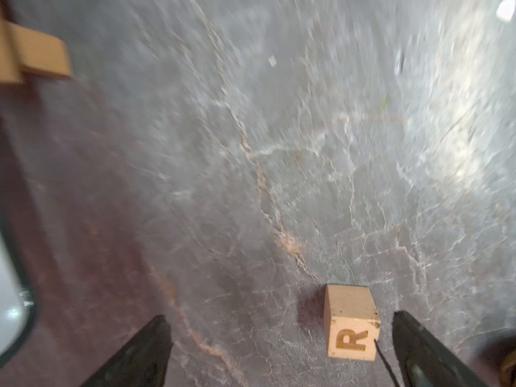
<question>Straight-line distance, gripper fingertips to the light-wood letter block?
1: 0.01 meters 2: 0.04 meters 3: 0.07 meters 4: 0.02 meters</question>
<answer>3</answer>
